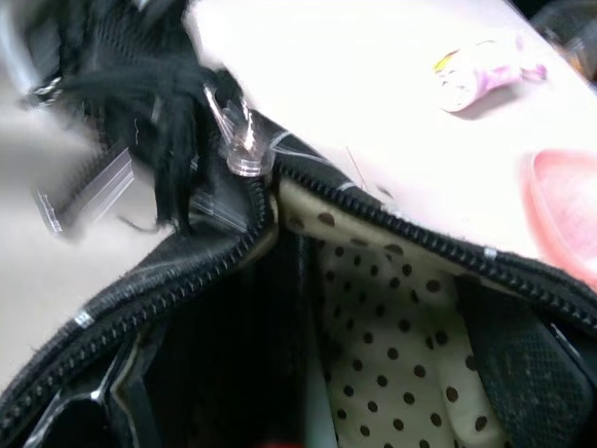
(1) Estimate depth: pixel (417, 87). Measure in inches. No need to be exact. Leave out the unit.
Solution: 17
(2) Which of pixel (386, 365) and pixel (200, 182) is at the front, depth-wise?
Solution: pixel (200, 182)
(3) Estimate the camera's range to pixel (514, 442). Measure in inches. No need to be exact. Leave out the unit.
Solution: 3
(4) Does pixel (330, 237) lie beyond 4.7 in of the camera? Yes or no?
Solution: no
(5) Give the depth of pixel (338, 283) relative to the camera. Measure in inches. No need to be exact. Leave out the unit.
Solution: 4
(6) Tell me the distance between pixel (330, 237) and pixel (417, 87). Measure in inches. No need to be exact. Leave out the unit.
Solution: 16
